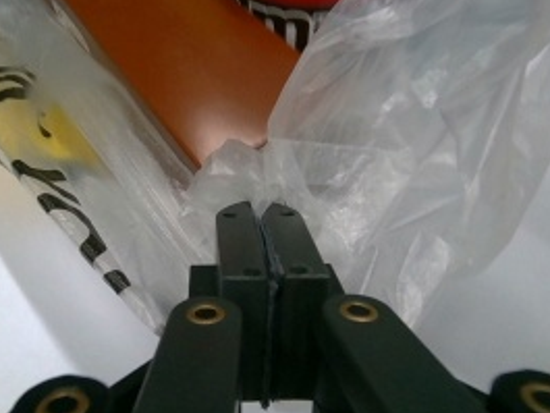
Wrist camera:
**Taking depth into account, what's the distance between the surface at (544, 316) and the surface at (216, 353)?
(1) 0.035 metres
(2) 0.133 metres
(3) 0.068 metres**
2

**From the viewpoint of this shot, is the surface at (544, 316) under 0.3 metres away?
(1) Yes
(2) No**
1

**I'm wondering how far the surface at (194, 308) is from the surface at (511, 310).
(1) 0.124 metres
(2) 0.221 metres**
1

